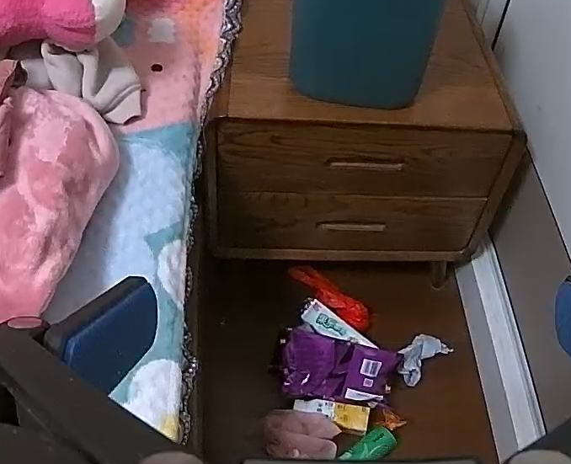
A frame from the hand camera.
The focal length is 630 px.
The depth of the point at column 82, row 114 is 0.719 metres.
The segment joining the point at column 318, row 335 and the point at column 39, row 230 has a length of 0.581 metres.
As the crow flies, the point at column 82, row 0 to the point at column 467, row 14 is 0.699 metres.
Weighing the point at column 82, row 0 against the point at column 318, row 335 for camera distance, the nearer is the point at column 82, row 0.
The point at column 278, row 350 lies at roughly 1.090 metres from the camera.
Measured point to point, the point at column 82, row 114 and the point at column 278, row 350 are 0.556 metres apart.
